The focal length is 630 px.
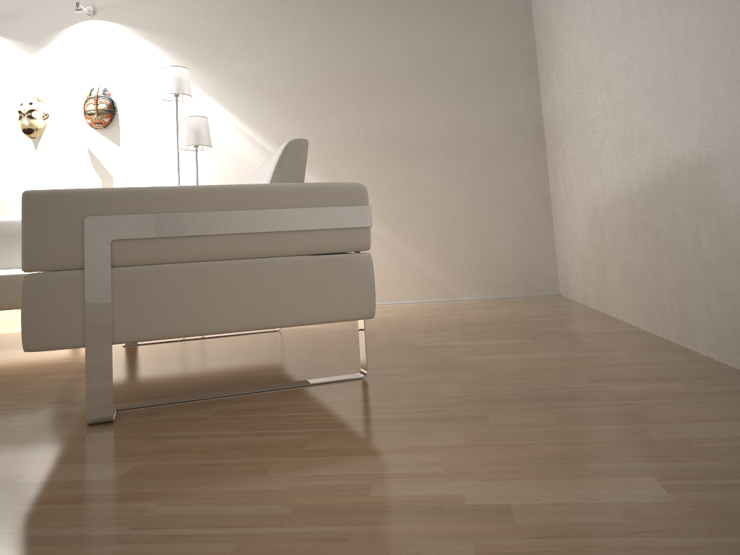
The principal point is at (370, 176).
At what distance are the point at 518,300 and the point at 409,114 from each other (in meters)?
1.50

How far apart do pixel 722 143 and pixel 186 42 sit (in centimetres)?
401

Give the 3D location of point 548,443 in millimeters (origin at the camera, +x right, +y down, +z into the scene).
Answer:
(331, 495, 1172)

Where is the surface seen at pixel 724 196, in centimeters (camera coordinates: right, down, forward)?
(95, 6, 169)

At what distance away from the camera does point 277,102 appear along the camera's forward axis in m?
4.68

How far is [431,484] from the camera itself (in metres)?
1.01

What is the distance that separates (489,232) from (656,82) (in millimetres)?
2367

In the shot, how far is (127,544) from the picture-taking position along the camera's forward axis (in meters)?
0.86

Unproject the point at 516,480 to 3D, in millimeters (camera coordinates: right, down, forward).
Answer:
(232, 481, 1002)

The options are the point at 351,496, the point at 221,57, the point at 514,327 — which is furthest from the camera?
the point at 221,57

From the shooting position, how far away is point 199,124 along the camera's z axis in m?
4.05

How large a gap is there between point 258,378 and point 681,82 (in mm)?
1591

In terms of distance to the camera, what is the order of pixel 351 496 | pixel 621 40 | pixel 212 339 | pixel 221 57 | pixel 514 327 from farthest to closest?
1. pixel 221 57
2. pixel 212 339
3. pixel 514 327
4. pixel 621 40
5. pixel 351 496

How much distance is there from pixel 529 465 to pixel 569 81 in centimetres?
275

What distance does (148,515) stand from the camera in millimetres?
953

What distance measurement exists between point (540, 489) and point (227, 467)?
1.82ft

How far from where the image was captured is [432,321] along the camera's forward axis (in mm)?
3229

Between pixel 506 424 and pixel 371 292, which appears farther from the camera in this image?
pixel 371 292

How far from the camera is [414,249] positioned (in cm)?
444

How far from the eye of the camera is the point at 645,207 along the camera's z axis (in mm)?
2348

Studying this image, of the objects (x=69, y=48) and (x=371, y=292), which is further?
(x=69, y=48)

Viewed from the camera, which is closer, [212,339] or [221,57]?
[212,339]

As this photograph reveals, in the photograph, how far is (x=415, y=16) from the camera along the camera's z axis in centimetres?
462
